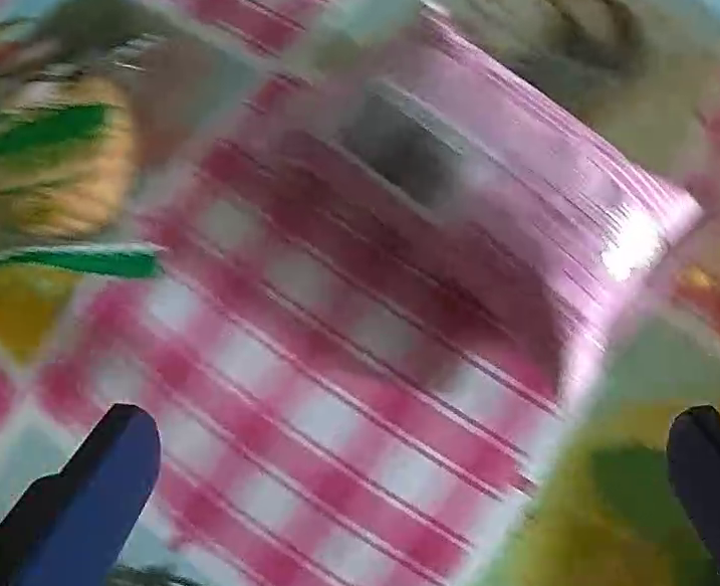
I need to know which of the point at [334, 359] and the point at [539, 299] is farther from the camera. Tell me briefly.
That would be the point at [334, 359].
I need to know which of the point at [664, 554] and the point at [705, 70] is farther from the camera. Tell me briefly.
That would be the point at [705, 70].
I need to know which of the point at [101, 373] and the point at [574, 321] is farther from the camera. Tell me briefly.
That would be the point at [101, 373].
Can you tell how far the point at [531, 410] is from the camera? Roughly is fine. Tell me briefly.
About 15 centimetres from the camera.
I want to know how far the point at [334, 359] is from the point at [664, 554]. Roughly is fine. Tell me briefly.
Roughly 10 centimetres in a straight line.
